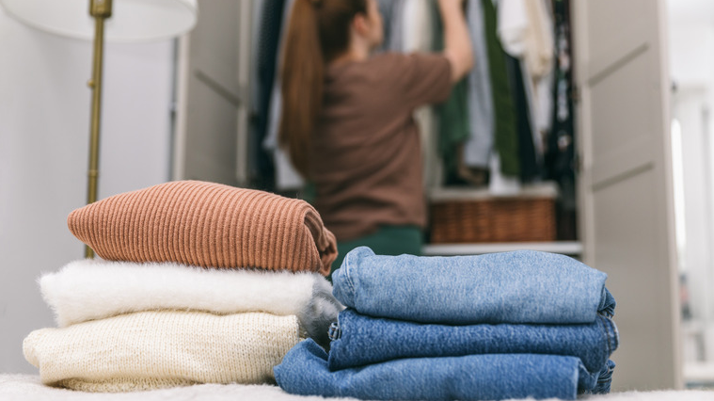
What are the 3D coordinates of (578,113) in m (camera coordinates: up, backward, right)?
(0.28, -1.97, 0.70)

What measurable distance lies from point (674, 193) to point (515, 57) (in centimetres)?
71

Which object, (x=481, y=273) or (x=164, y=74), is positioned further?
(x=164, y=74)

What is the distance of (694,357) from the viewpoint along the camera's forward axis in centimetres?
258

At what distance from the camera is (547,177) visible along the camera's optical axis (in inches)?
79.3

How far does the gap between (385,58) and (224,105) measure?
570mm

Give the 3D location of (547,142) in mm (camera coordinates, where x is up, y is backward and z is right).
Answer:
(184, -1981, 606)

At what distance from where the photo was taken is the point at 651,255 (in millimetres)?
1494

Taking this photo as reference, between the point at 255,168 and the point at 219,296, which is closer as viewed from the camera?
the point at 219,296

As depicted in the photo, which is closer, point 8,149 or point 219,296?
point 219,296

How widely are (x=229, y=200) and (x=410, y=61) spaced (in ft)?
3.96

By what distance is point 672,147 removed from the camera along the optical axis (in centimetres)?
142

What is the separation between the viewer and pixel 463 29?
1.92 meters

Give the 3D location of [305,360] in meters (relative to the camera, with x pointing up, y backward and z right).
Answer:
(-0.14, -0.54, -0.05)

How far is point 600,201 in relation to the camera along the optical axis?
6.06 feet

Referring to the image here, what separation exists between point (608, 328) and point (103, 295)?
47 cm

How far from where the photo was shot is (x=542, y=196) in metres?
1.96

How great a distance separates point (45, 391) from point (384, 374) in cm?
35

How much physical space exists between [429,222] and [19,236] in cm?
131

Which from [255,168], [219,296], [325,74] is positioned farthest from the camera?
[255,168]

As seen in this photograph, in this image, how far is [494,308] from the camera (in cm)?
50

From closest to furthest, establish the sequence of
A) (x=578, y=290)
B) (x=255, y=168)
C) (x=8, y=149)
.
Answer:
1. (x=578, y=290)
2. (x=8, y=149)
3. (x=255, y=168)

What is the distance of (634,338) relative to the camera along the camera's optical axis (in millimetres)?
1571
